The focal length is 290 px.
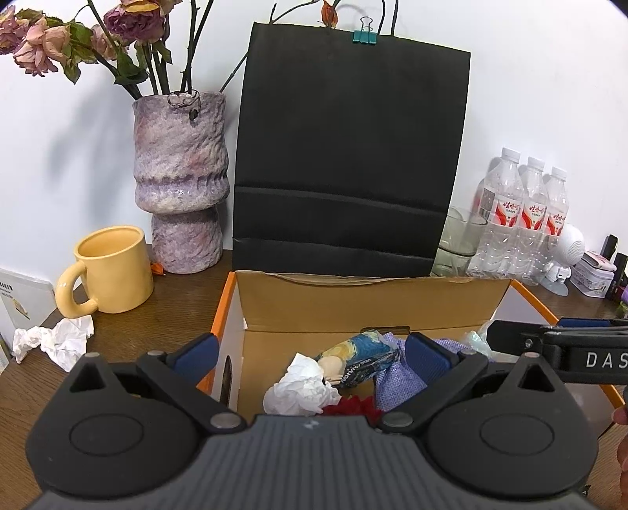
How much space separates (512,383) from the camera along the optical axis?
0.064 metres

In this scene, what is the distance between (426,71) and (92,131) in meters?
0.540

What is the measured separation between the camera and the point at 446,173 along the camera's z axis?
29.8 centimetres

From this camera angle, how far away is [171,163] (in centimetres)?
29.4

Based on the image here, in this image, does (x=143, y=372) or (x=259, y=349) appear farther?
(x=259, y=349)

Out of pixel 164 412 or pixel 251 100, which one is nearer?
pixel 164 412

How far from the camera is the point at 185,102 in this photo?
0.878 ft

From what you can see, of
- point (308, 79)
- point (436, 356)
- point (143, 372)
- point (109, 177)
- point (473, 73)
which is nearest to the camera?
point (143, 372)

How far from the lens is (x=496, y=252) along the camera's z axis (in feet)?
1.366

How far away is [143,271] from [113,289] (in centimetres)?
4.7

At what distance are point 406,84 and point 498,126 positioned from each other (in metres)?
0.225

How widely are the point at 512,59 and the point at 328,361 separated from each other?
0.527 m

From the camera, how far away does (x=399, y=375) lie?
220 millimetres

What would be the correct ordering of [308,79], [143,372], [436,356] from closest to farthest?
[143,372] → [436,356] → [308,79]

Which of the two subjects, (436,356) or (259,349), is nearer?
(436,356)

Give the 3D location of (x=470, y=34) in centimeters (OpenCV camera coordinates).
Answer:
(24.5, -35.4, 29.8)

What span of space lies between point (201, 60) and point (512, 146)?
0.513 m

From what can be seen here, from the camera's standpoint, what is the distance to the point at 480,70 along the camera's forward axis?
0.326m

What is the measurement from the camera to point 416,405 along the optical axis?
6.5cm

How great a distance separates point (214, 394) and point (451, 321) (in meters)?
0.277

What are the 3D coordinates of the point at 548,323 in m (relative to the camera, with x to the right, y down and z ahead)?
(0.254, 0.064, 0.234)

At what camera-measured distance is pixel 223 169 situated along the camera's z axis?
0.355m

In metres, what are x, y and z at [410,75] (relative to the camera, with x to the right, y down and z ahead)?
(0.107, -0.205, 0.259)
